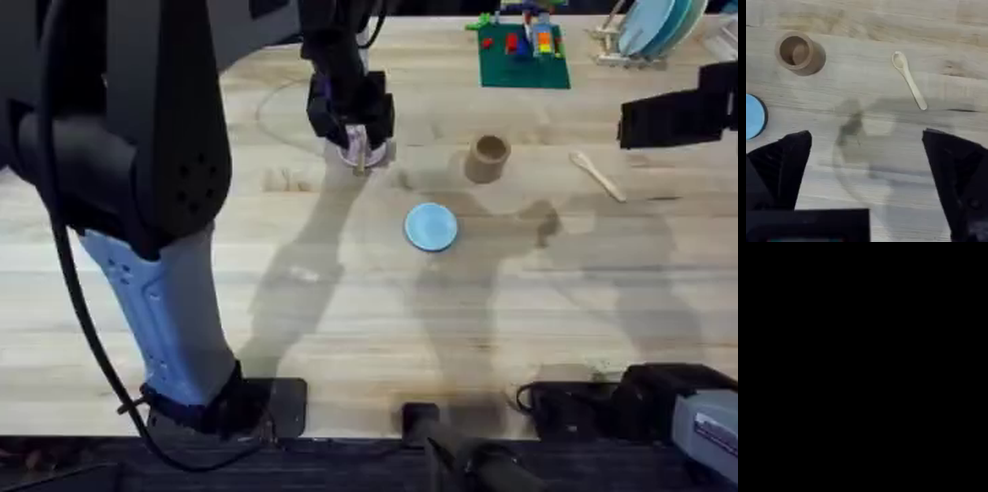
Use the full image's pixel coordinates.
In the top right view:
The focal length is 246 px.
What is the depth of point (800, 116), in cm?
42.5
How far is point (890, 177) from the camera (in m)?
0.429
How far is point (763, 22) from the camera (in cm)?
42.1
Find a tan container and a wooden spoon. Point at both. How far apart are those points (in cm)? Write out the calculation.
Tan container: at (796, 51), depth ≈ 41.0 cm
Wooden spoon: at (909, 80), depth ≈ 42.4 cm
Gap in the image plane ≈ 19.6 cm
Depth gap = 42.4 - 41.0 = 1.4 cm
Distance = √(gap in the image plane² + depth gap²) = √(19.6² + 1.4²) = 19.6 cm
